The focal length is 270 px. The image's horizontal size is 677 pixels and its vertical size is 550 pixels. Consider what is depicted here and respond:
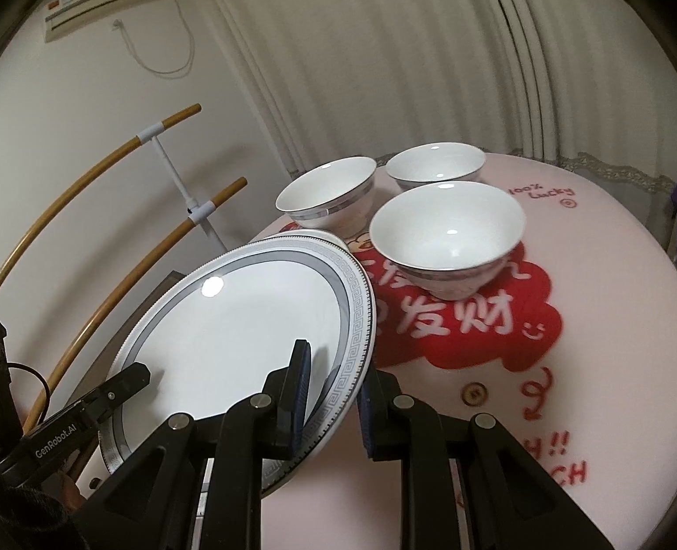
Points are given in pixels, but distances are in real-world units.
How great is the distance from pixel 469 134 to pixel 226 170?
1.391 m

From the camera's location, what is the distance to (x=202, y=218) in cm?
110.9

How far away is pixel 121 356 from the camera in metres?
0.157

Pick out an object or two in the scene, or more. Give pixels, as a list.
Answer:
- desk (598, 298)

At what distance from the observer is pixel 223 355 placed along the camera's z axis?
159 millimetres

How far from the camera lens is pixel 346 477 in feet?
0.427

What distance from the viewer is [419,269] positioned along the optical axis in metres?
0.162

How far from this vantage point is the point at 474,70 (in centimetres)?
74.8

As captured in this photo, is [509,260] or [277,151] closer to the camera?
[509,260]

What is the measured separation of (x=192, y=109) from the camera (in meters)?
0.989

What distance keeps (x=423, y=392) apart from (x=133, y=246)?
1497 millimetres

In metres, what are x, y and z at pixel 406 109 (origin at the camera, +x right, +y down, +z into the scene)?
(0.324, -0.776, 1.071)

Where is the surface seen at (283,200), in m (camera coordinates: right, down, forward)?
(-0.069, -0.095, 0.330)

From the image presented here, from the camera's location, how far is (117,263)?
3.465ft

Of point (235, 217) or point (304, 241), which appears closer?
point (304, 241)

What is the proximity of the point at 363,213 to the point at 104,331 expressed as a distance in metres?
1.487

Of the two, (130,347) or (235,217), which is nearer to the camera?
(130,347)

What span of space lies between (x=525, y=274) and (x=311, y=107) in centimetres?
148.4
